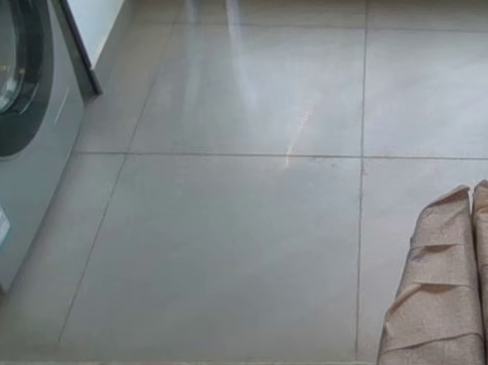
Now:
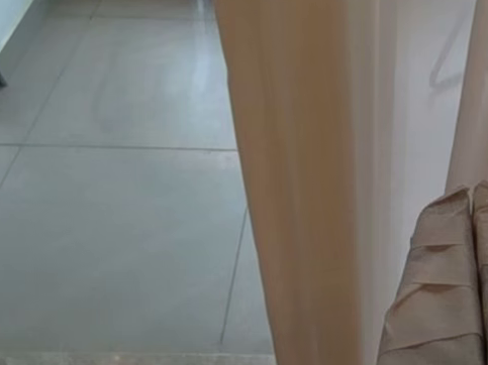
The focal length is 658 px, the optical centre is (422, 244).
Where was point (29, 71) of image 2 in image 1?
[122, 78]
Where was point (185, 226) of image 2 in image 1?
[302, 232]
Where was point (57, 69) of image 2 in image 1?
[149, 76]
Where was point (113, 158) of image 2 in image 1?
[220, 165]
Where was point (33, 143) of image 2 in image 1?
[138, 151]
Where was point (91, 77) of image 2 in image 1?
[184, 84]
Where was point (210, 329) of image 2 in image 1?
[344, 334]
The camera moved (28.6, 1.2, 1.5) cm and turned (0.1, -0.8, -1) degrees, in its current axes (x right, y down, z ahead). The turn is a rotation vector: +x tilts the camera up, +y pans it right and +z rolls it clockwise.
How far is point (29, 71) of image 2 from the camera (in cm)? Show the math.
In image 1: (122, 78)
Lens distortion: too large to triangulate
Depth ≈ 173.2 cm
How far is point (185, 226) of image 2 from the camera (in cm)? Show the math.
In image 1: (302, 232)
Lens distortion: small
Without the rotation = (302, 232) rotated by (-0.1, 0.8, 1) degrees = (312, 231)
Disparity in x = 312 - 185 = 127 px
Pixels from centre = 312 - 422 = -110 px
Depth = (focal length * move right - pixels from centre * move ahead) / disparity = (658 * 28.6 - (-110) * 1.5) / 127 = (18818.8 - (-165)) / 127 = 18983.8 / 127 = 149.5 cm
